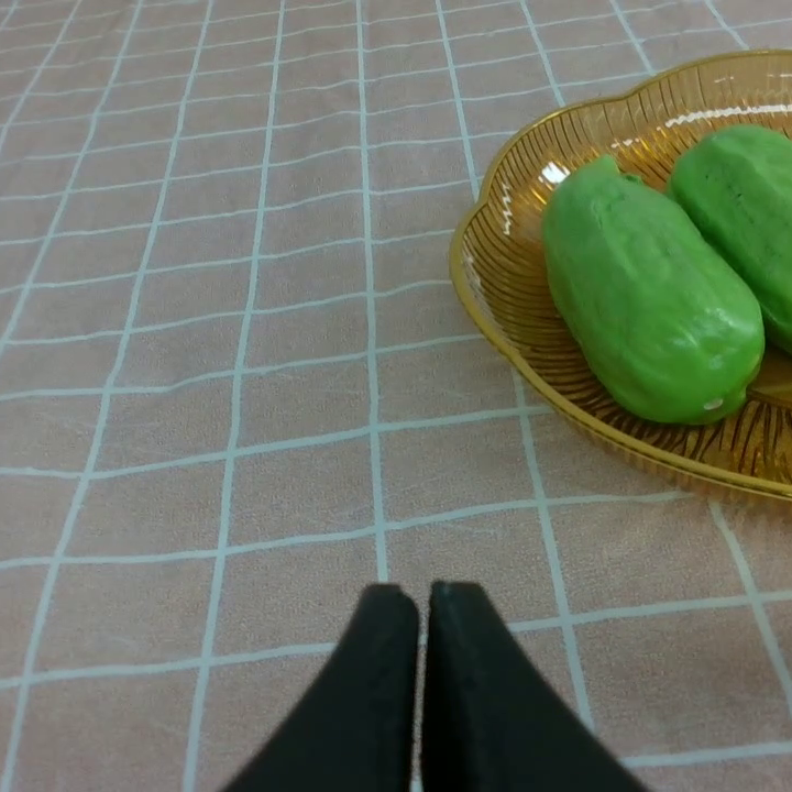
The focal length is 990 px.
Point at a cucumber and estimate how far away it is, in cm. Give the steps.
Location: (655, 304)
Opposite edges: (583, 353), (708, 244)
Span in pixels = √((708 - 583)² + (353 - 244)²) = 166 px
Actual span ≈ 5.0 cm
Depth = focal length · actual span / span in pixels = 990 · 5.0 / 166 = 29.8 cm
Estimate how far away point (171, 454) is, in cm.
32.9
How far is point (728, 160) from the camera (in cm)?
33.1
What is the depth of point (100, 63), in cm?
58.4
